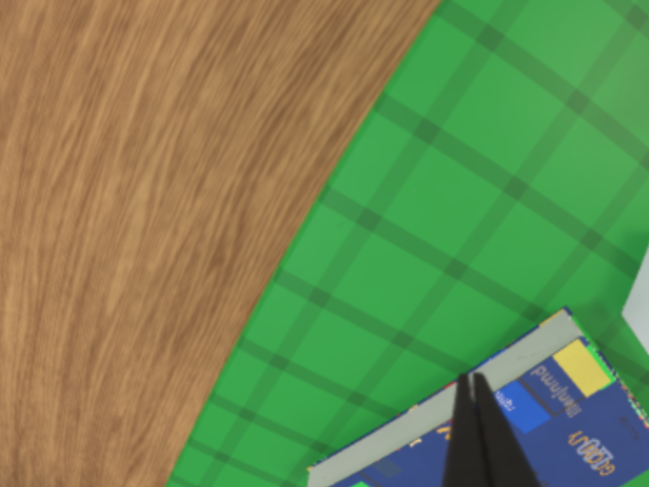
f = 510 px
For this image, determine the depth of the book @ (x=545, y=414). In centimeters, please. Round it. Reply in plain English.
From the lens, the book @ (x=545, y=414) is about 23 centimeters away.
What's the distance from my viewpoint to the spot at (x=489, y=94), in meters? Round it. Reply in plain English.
Relative to the camera, the spot at (x=489, y=94) sits at a depth of 0.20 meters.
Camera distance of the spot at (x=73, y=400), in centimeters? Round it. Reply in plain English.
The spot at (x=73, y=400) lies at roughly 166 centimeters from the camera.
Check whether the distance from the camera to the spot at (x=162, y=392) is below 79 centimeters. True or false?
False
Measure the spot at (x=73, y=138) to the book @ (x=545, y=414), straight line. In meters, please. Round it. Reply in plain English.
The distance of the spot at (x=73, y=138) from the book @ (x=545, y=414) is about 1.33 meters.
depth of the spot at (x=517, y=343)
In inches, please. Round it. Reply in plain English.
The spot at (x=517, y=343) has a depth from the camera of 10 inches.
